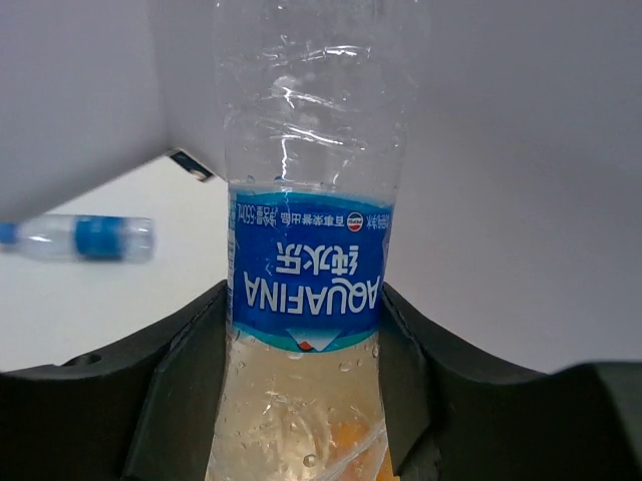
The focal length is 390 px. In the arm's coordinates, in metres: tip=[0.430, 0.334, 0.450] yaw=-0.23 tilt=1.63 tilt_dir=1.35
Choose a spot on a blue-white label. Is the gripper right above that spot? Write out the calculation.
Blue-white label: pixel (308, 253)
Where the gripper would land: (304, 290)
Gap right in the image ≈ -0.004 m
Gap up in the image ≈ -0.016 m (measured in the arm's xy plane; from this camera angle, the point appears above the landing spot)
Image right, in the arm's axes = (cos(yaw), sin(yaw)) = (cos(-0.23), sin(-0.23)) = (0.974, -0.228)
Image up, in the arm's axes = (-sin(yaw), cos(yaw)) = (0.228, 0.974)
Move = gap right · image right + gap up · image up = -0.004 · (0.974, -0.228) + (-0.016) · (0.228, 0.974) = (-0.008, -0.015) m
New position = tip + move = (0.430, 0.334) + (-0.008, -0.015) = (0.422, 0.319) m
Distance to move = √((-0.008)² + (-0.015)²) = 0.017 m
Lined up (within 0.02 m)? 0.017 < 0.02, so yes
